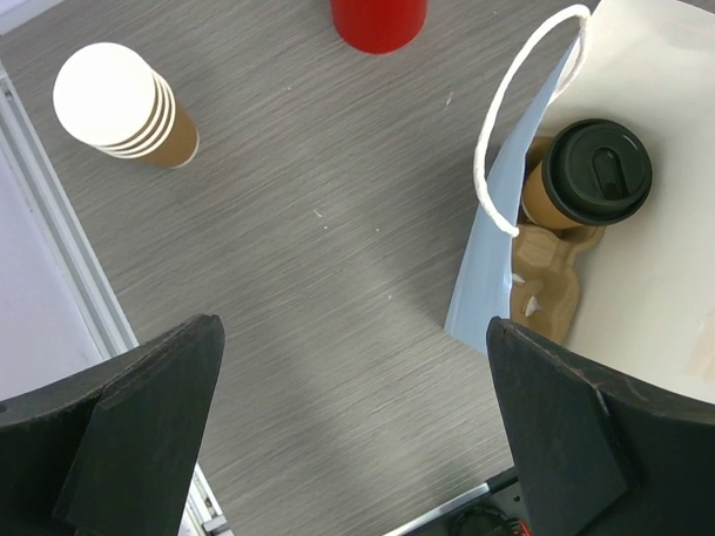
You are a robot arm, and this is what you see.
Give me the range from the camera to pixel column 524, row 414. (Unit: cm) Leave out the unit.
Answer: 11.7
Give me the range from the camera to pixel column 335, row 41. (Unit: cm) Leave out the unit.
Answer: 51.3
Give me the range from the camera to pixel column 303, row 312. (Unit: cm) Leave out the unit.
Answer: 49.9
